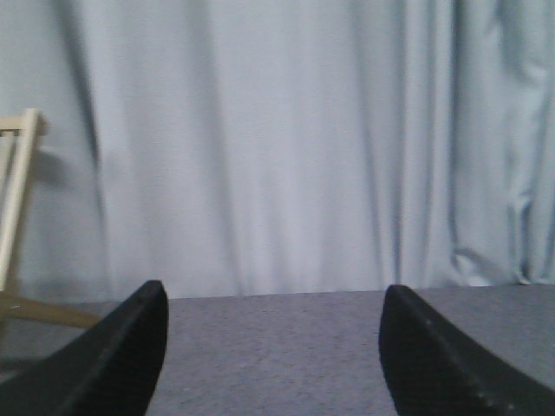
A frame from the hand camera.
1. Is the distance from the camera to pixel x=527, y=146 greater than the distance to pixel x=11, y=198?
Yes
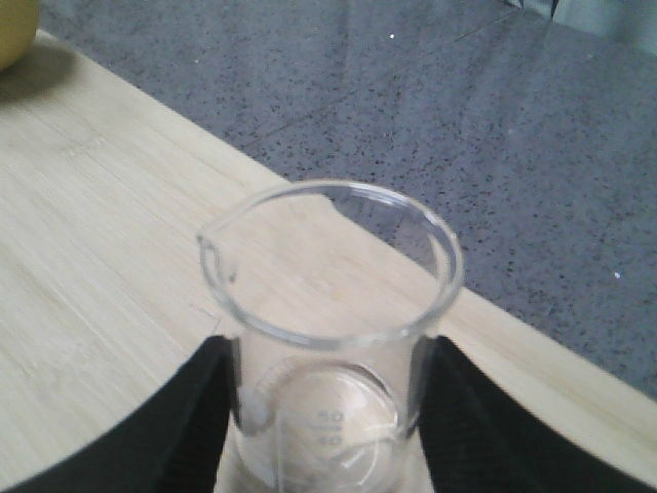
2. Is the distance from the camera to pixel x=341, y=417 greater than the distance to pixel x=393, y=122?
No
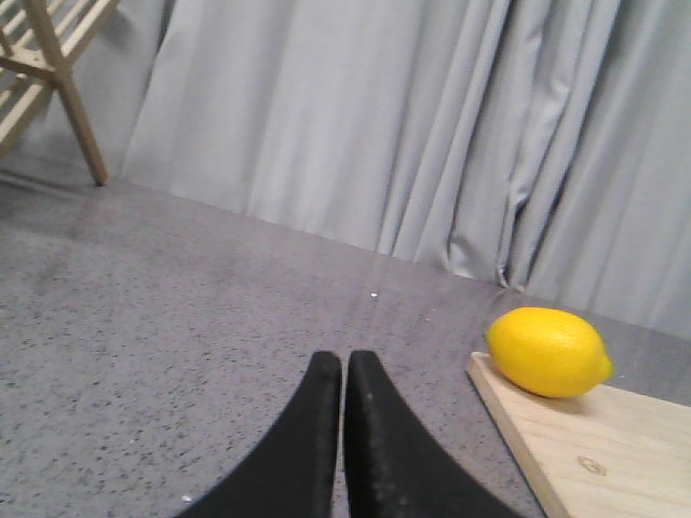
3. Is the distance from the camera to pixel x=205, y=454 greater than the distance to pixel x=418, y=182?
No
